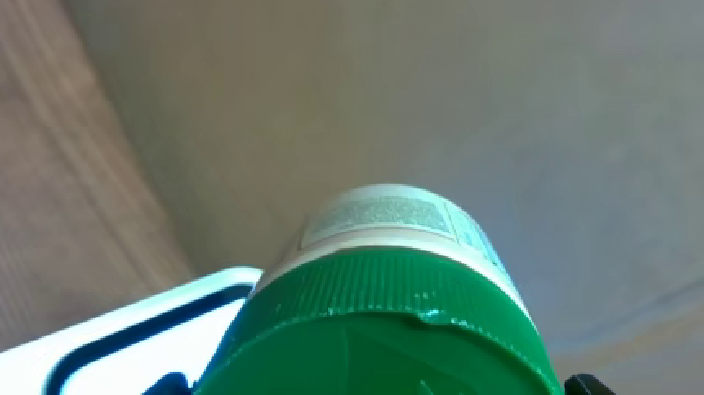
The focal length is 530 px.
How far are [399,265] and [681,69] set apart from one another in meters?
0.154

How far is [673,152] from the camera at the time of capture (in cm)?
17.9

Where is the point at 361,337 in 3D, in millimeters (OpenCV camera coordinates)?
(1, 19, 70)

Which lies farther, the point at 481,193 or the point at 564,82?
the point at 481,193

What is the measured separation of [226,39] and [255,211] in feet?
0.309

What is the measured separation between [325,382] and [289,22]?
230mm

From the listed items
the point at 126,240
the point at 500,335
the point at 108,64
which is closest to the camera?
the point at 500,335

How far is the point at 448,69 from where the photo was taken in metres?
0.225

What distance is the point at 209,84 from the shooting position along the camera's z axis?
0.999 feet

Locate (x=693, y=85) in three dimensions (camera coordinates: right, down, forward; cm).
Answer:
(11.8, -3.9, 17.4)

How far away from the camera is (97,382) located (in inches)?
6.72

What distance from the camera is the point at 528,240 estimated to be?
0.696 feet

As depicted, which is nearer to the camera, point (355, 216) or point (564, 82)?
point (355, 216)

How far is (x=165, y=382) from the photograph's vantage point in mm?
89

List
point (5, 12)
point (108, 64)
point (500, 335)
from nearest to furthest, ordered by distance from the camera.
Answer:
point (500, 335)
point (5, 12)
point (108, 64)

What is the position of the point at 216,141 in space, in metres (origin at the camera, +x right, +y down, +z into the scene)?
(-0.075, -0.031, 0.306)

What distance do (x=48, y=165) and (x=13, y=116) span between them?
0.098 feet

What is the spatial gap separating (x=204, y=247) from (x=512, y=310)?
10.14 inches

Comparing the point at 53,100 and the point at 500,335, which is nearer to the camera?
the point at 500,335

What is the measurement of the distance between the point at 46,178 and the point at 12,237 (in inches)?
1.49

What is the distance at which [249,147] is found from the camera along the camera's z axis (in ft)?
0.961

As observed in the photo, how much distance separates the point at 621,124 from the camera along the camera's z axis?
7.42 inches

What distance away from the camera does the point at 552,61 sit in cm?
20.0
